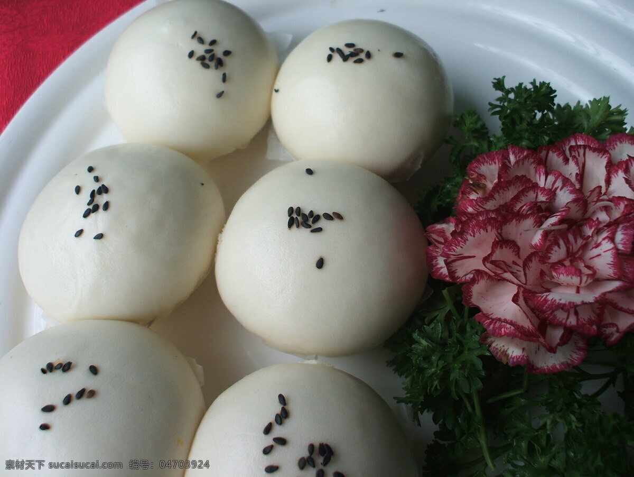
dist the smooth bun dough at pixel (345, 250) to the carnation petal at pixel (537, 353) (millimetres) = 60
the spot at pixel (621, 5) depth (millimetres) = 259
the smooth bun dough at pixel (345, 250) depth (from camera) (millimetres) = 208
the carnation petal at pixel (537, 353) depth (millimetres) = 186
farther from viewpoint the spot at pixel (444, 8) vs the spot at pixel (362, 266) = spot at pixel (444, 8)
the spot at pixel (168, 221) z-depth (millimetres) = 222
